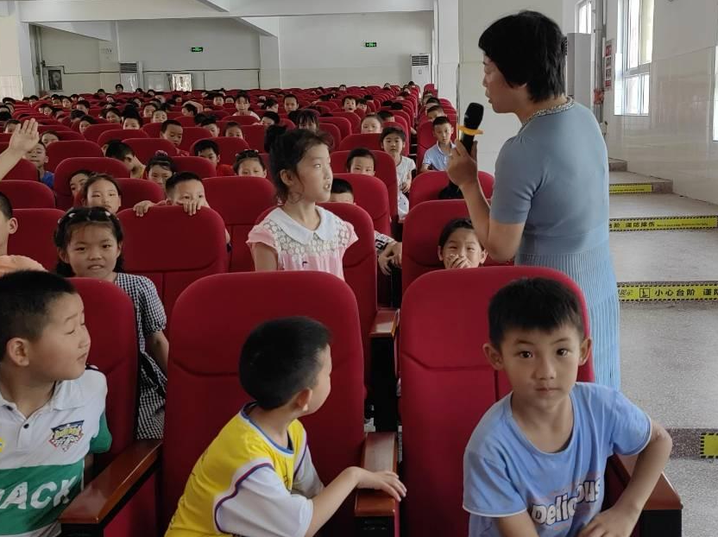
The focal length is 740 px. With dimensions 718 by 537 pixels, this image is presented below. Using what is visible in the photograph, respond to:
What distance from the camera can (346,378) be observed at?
1662 mm

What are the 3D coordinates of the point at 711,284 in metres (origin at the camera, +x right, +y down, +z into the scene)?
(1.89, 0.09, 4.00)

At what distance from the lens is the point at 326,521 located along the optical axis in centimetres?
153

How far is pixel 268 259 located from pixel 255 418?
3.17 feet

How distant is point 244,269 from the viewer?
3.15 metres

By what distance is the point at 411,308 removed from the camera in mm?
1667

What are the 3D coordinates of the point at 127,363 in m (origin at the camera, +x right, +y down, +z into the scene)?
(-0.53, 0.22, 1.69)

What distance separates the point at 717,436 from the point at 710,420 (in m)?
0.08

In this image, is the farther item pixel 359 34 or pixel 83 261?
pixel 359 34

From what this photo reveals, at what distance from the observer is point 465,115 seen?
1712mm

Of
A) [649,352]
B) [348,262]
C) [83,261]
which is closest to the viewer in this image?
[83,261]

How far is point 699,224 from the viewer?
5.52m

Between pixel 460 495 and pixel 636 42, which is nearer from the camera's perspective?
pixel 460 495

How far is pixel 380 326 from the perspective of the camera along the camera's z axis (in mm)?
2303

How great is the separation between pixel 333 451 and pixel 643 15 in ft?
27.7

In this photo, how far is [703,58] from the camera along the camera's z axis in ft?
20.8

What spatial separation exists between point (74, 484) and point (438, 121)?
15.5 feet

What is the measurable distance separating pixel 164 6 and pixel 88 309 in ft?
58.1

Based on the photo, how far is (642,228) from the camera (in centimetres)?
556

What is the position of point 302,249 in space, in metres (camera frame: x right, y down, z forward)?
(-0.18, -0.06, 2.33)

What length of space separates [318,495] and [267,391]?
0.23 meters

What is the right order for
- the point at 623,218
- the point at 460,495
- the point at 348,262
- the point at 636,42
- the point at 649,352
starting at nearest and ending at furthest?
1. the point at 460,495
2. the point at 348,262
3. the point at 649,352
4. the point at 623,218
5. the point at 636,42
